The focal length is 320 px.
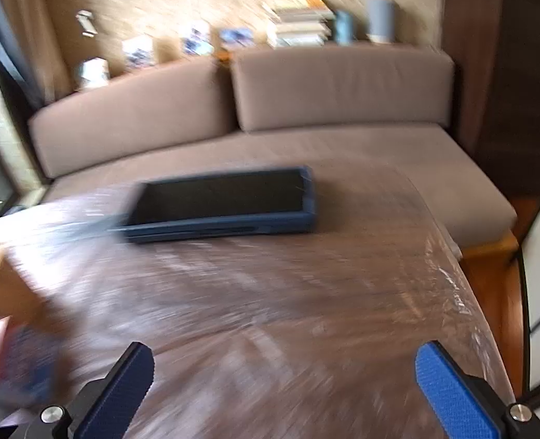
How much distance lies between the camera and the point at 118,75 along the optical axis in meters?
1.362

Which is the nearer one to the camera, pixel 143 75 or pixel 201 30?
pixel 143 75

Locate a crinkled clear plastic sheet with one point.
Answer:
(304, 325)

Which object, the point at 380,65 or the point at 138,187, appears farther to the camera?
the point at 380,65

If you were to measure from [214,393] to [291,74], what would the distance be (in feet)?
3.980

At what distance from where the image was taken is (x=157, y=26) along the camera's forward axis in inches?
49.21

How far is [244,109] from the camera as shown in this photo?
1247 mm

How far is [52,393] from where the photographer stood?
138 millimetres

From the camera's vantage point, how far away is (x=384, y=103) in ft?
4.018

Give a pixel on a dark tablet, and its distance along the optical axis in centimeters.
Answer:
(226, 211), 22.1 centimeters

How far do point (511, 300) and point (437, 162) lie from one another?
0.614m

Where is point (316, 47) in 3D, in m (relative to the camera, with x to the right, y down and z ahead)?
(0.172, -0.683, 1.117)

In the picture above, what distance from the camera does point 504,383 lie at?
11.4 cm

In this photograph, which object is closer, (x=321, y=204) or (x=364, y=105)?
(x=321, y=204)

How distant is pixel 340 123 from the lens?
50.34 inches

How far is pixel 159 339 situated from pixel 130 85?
1.259 m

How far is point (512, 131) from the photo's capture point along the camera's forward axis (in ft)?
3.699

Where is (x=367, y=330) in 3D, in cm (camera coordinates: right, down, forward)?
(5.1, 5.7, 15.3)

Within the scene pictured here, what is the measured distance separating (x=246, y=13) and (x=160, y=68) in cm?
48.2
